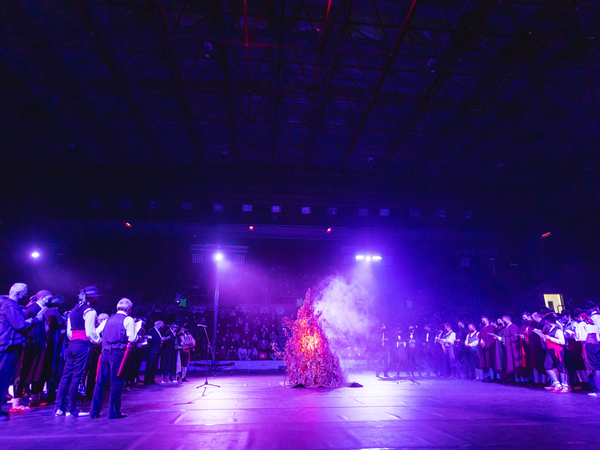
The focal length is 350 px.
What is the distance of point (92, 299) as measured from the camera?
16.7 ft

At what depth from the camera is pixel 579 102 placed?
11329 mm

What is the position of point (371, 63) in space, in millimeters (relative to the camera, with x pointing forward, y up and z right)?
(10588, 4946, 2202)

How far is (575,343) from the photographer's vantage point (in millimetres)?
7221

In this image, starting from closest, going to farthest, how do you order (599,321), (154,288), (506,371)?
1. (599,321)
2. (506,371)
3. (154,288)

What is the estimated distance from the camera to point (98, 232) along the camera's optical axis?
53.8ft

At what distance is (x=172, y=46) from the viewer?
29.2 feet

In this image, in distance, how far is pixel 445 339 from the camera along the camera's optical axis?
11815mm

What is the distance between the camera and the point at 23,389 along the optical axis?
21.0 ft

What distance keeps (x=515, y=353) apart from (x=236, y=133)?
11442 millimetres

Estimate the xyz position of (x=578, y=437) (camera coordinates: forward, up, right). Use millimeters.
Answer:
(3700, -2285, 2994)

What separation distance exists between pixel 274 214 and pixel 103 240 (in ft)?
27.6

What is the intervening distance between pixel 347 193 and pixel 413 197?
116 inches

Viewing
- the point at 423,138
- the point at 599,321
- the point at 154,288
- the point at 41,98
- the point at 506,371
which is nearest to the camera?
the point at 599,321

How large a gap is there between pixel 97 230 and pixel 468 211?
681 inches

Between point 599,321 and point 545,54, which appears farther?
point 545,54

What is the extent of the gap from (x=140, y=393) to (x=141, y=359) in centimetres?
260

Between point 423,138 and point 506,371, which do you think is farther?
point 423,138

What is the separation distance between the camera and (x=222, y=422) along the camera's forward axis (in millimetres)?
4475

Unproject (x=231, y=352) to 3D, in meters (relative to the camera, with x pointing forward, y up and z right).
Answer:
(15.45, -5.72, -3.07)

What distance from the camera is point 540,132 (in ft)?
43.9

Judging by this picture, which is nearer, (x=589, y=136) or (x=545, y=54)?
(x=545, y=54)

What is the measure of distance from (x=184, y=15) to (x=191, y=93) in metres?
2.67
